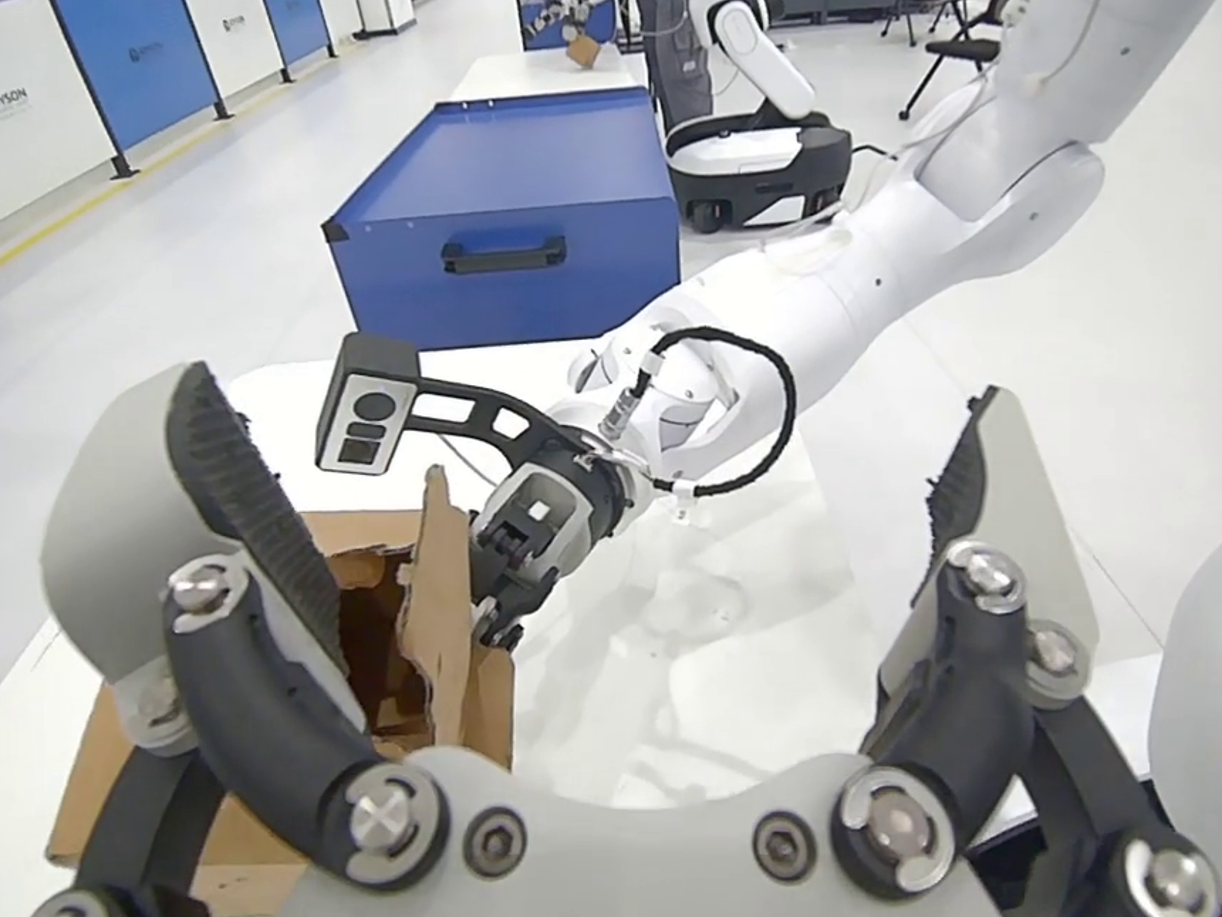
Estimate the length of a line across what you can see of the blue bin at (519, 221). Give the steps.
Real size ≈ 40.0 cm
Edges: (326, 237), (675, 206)
Apparent size = √((675 - 326)² + (237 - 206)²) = 350 px
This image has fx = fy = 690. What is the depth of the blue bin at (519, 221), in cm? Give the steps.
Distance from the camera = focal length × real size / apparent size = 690 × 40.0 / 350 = 78.9 cm
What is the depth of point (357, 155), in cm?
390.1
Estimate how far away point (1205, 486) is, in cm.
142.0
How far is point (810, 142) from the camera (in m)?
2.47
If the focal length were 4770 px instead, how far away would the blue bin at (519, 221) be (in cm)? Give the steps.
Distance from the camera = focal length × real size / apparent size = 4770 × 40.0 / 350 = 545.1 cm
